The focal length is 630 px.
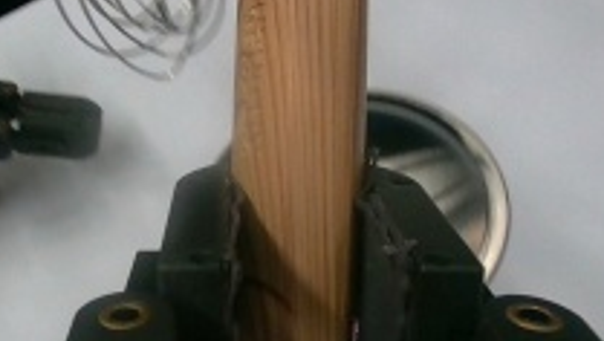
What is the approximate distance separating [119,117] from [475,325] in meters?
0.33

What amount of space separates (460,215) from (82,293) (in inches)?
7.32

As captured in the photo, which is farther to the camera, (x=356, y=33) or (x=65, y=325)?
(x=65, y=325)

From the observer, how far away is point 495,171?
1.020 feet

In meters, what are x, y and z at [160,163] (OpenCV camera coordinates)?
(-0.080, -0.004, 0.347)

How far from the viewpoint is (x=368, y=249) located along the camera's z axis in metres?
0.10

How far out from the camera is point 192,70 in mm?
389

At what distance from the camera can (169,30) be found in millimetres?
415

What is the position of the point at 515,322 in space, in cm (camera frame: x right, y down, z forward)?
(2.4, 1.7, 7.4)

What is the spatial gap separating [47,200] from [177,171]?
0.251 feet

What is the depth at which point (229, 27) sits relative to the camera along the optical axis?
408 millimetres

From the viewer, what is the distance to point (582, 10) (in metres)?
0.37

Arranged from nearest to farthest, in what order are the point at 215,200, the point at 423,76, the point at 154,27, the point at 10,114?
the point at 215,200, the point at 10,114, the point at 423,76, the point at 154,27

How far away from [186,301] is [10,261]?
283 mm

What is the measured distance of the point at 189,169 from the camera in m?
0.34

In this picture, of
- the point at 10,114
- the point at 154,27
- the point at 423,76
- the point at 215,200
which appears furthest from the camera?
the point at 154,27

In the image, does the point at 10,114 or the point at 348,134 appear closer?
the point at 348,134

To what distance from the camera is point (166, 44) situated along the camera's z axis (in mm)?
407

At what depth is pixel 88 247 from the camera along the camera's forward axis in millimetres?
319

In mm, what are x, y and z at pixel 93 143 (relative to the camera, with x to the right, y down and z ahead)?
(-106, -14, 310)

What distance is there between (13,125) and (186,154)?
0.315 feet

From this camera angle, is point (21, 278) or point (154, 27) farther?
point (154, 27)

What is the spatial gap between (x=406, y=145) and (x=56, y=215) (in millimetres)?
191
